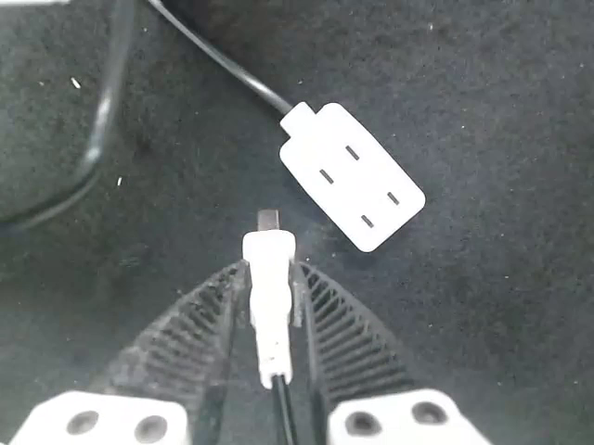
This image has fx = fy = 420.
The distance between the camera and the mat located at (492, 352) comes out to 18cm.
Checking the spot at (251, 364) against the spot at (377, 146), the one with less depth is the spot at (377, 146).
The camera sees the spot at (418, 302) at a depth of 17cm.
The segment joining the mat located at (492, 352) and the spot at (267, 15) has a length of 16cm.
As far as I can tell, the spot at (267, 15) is 15cm from the camera.
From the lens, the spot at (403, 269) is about 17cm away.
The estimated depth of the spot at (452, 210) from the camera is 17cm.
